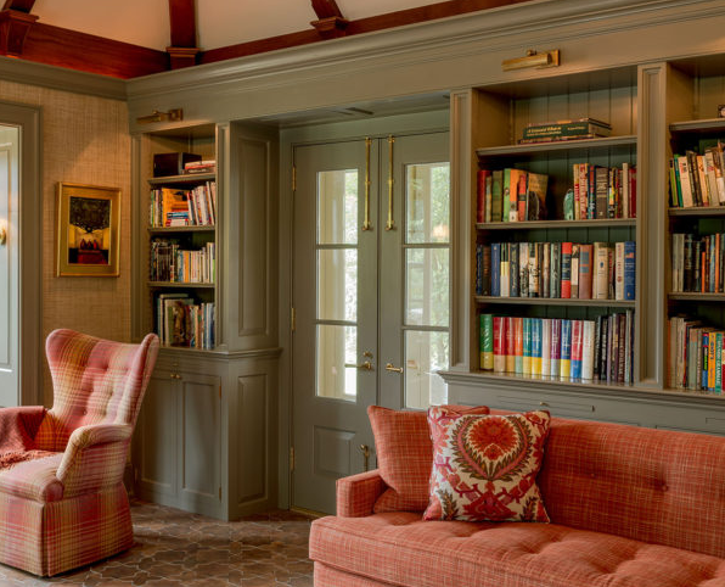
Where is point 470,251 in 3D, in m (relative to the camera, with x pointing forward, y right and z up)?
(4.13, 0.50, 0.19)

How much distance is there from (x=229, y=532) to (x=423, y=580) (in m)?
2.14

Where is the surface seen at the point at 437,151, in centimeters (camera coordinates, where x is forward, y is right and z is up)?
(464, 39, 74)

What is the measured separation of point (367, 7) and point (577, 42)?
1.39 m

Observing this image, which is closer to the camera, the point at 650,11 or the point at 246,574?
the point at 650,11

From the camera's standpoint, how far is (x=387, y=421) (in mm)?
3525

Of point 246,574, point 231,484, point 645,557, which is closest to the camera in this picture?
point 645,557

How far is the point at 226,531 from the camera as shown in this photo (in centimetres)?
489

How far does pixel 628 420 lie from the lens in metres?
3.68

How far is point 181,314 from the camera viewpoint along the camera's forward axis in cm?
545

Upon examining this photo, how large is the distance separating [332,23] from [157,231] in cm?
172

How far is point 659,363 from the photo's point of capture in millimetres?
3583

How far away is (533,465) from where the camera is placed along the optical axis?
327 cm

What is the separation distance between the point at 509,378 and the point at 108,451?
1.92 metres

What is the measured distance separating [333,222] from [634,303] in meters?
2.01

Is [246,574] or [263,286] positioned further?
[263,286]

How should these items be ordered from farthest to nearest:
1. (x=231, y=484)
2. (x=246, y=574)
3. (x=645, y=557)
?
1. (x=231, y=484)
2. (x=246, y=574)
3. (x=645, y=557)

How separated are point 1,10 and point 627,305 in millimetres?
3716

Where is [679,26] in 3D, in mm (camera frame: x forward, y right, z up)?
(3509, 1259, 1061)

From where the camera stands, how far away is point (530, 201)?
404cm

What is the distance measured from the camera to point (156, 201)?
218 inches

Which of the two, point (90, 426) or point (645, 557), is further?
point (90, 426)

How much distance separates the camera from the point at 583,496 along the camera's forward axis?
323cm
